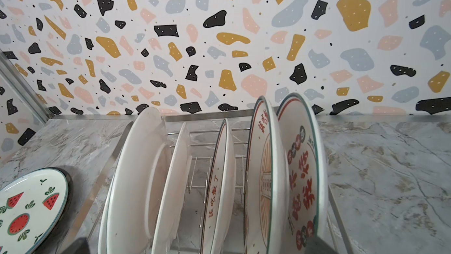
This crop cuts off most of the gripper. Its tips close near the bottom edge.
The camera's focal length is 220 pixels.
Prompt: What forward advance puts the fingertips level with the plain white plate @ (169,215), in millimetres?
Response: 97 millimetres

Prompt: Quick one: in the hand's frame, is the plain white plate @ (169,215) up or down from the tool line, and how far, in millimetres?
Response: down: 90 millimetres

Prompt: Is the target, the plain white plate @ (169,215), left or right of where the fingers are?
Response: left

